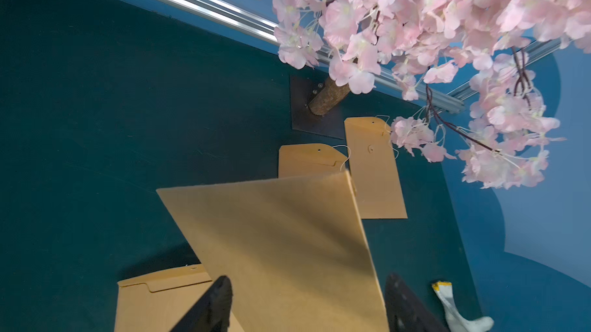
From the fingertips, how far forward (along the gripper axis) is the tree trunk in millimeters? 398 millimetres.
Within 36 millimetres, is the end effector aimed at the tree trunk? No.
